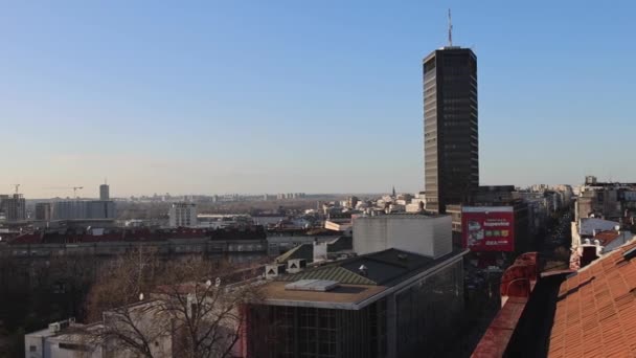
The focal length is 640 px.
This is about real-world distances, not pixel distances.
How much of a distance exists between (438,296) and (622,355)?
44445 millimetres

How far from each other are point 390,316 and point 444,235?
22.0 m

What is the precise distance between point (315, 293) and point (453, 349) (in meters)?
18.6

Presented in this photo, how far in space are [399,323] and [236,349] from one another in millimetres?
11910

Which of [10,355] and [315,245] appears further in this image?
[315,245]

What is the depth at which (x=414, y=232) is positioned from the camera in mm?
58500

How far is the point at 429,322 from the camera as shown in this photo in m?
51.5

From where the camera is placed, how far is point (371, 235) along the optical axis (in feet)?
199

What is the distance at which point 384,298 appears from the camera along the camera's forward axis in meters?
41.3

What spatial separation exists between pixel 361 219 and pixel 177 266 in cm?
2333

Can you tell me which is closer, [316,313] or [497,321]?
[497,321]

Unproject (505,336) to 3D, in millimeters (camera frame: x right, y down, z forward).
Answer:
(4574, 3835, 15539)

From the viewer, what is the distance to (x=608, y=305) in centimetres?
1619

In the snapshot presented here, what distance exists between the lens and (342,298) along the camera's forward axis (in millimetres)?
36688

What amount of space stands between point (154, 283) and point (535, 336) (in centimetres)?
3345

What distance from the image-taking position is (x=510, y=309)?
767 inches

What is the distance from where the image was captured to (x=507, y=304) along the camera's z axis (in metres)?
20.5

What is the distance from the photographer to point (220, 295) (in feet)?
107

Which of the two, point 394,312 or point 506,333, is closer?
point 506,333

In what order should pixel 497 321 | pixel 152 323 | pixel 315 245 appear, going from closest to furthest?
pixel 497 321 → pixel 152 323 → pixel 315 245

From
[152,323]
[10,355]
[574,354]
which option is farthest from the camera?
[10,355]

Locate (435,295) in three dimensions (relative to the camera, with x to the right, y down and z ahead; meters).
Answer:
(9.90, 9.82, 53.69)

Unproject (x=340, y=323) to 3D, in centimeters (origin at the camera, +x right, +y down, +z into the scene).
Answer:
(128, 828, 3644)
